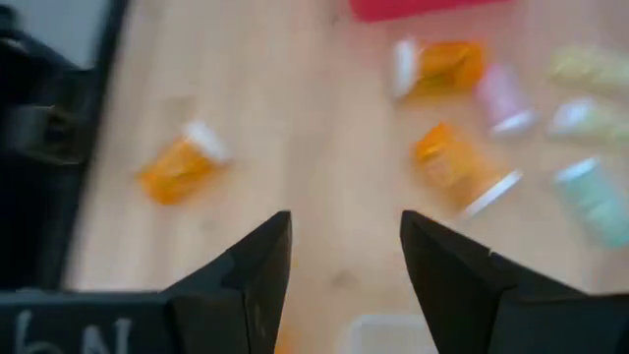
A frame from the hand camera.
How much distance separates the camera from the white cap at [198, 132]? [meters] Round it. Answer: 0.25
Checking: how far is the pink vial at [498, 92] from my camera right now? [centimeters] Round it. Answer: 26
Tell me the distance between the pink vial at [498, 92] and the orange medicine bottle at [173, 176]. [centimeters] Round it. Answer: 28
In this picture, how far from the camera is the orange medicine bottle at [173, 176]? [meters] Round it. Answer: 0.25
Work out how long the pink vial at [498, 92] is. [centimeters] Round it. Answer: 6
